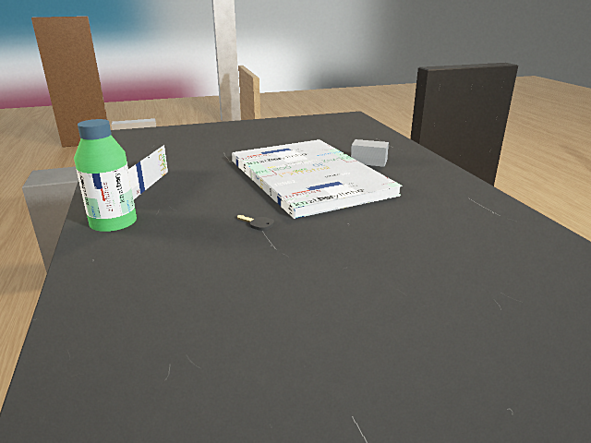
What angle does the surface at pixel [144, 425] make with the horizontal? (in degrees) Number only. 0
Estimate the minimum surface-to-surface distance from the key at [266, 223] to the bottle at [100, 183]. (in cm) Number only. 11.4
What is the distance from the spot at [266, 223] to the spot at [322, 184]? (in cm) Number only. 10.9
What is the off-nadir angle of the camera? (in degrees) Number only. 63
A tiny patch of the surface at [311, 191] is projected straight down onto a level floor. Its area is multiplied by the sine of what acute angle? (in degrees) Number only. 90
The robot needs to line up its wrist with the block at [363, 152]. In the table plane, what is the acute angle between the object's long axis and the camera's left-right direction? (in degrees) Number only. 17
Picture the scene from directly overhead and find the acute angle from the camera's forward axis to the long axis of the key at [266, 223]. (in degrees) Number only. 58
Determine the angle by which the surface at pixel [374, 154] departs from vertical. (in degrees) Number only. 0
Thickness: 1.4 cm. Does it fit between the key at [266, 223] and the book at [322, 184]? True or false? true
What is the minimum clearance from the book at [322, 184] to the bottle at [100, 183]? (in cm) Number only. 15.9
